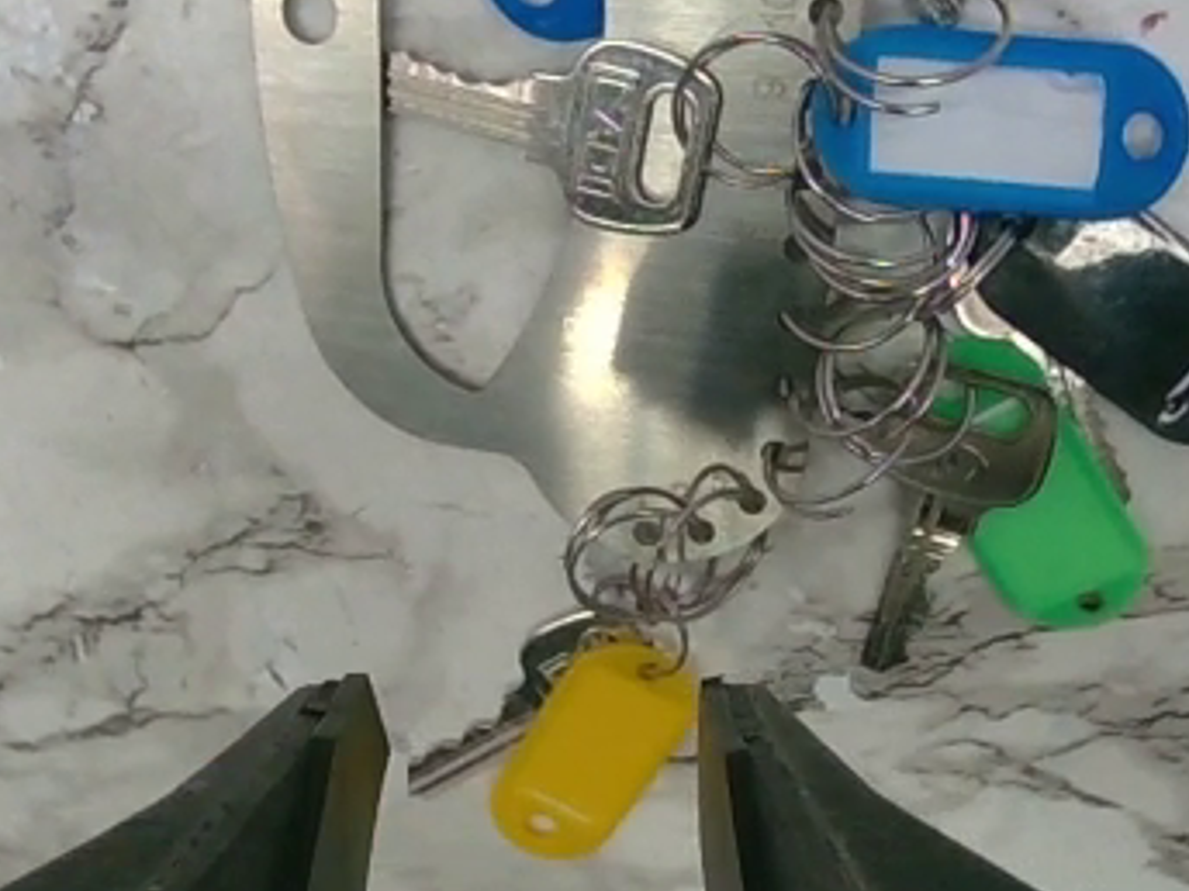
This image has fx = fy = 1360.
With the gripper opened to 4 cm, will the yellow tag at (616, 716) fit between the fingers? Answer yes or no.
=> yes
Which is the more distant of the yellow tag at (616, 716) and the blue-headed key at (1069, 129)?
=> the yellow tag
